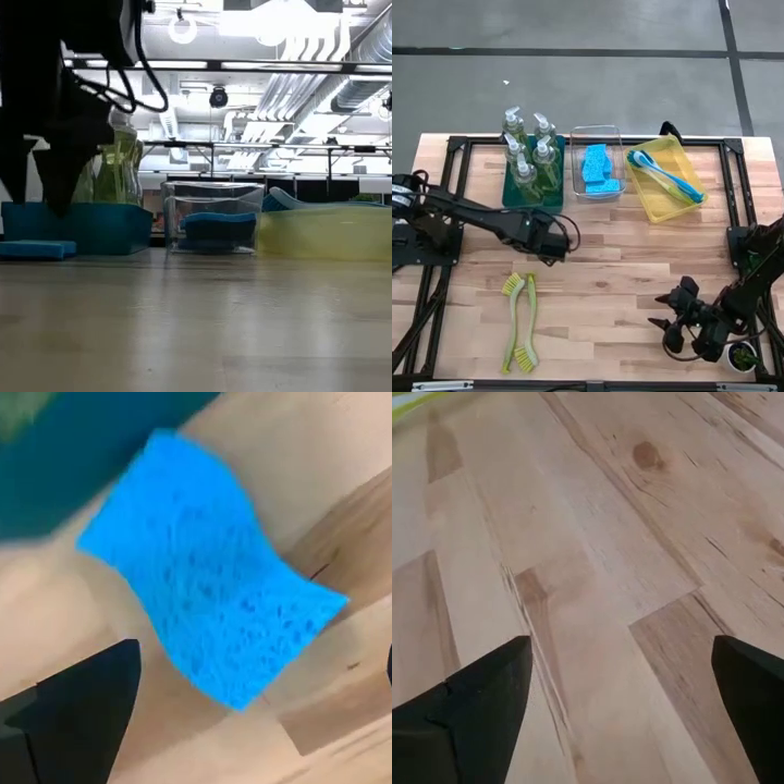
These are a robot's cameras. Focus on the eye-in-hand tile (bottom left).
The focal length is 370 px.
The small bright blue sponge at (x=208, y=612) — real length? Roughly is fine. 11 centimetres
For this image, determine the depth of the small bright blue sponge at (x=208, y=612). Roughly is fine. 15 centimetres
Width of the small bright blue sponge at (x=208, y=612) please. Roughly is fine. 6 centimetres
